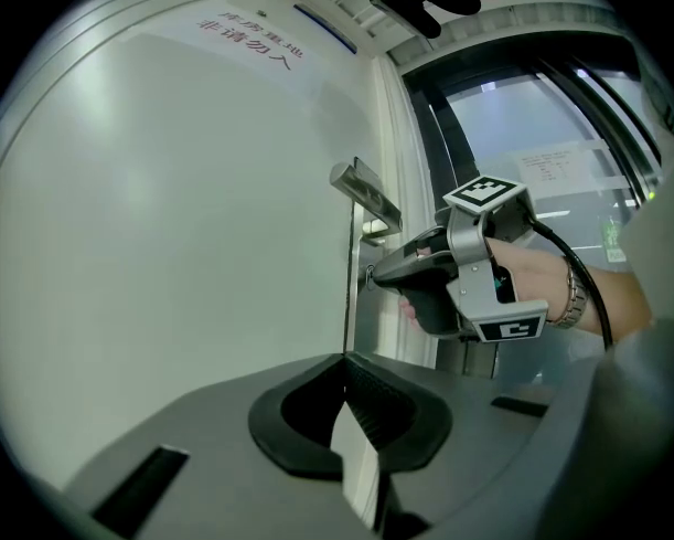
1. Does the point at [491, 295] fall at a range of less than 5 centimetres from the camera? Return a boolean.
False
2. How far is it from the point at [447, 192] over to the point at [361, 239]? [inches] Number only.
19.6
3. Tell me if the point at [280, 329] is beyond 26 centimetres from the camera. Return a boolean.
False
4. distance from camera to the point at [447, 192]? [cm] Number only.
49.5
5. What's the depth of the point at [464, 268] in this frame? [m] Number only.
0.110
